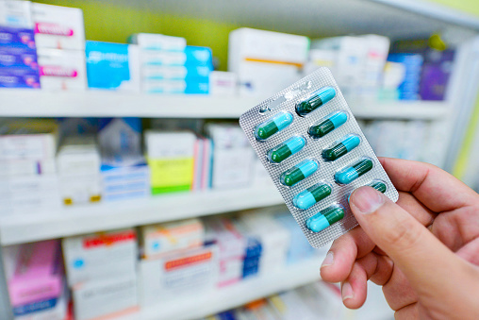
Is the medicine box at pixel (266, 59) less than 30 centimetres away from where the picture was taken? Nope.
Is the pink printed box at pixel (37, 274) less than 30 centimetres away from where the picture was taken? Nope.
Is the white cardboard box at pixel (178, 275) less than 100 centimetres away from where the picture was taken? Yep.
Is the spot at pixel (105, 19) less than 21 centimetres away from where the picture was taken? Nope.
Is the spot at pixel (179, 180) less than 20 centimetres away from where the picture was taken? Nope.
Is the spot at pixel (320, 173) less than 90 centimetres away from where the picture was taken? Yep.
